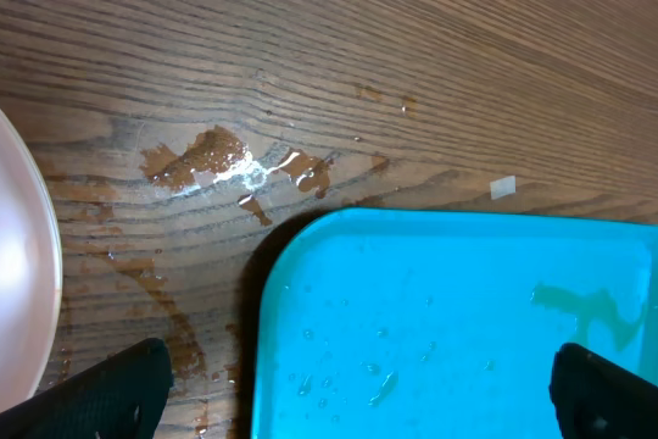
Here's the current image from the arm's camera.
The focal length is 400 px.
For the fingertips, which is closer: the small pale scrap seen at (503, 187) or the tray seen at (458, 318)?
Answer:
tray
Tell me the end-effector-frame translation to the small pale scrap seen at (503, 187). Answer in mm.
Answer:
100 right, then 28 down, then 187 forward
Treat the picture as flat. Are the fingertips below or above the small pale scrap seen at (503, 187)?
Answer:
below
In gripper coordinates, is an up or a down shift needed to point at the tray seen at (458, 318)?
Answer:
down
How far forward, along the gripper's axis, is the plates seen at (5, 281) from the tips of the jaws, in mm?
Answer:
39
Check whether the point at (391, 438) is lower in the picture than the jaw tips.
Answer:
yes
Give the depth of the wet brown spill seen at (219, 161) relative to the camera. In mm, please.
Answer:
176
